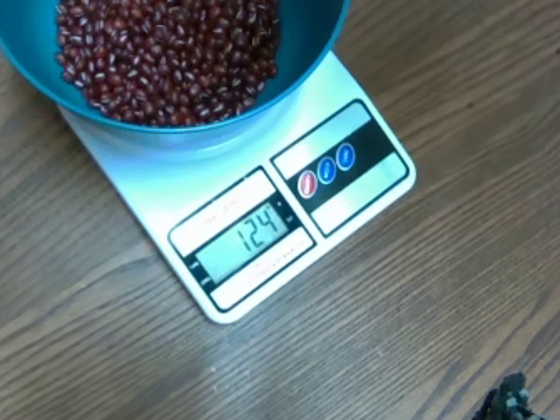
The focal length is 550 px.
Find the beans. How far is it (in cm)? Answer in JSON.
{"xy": [171, 24], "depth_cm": 28.0}
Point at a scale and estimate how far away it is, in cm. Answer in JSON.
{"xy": [373, 143], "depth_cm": 31.9}
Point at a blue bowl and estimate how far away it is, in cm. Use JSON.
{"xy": [15, 7], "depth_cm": 25.4}
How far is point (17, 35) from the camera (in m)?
0.25
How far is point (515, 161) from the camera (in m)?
0.34
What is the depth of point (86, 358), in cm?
30.2
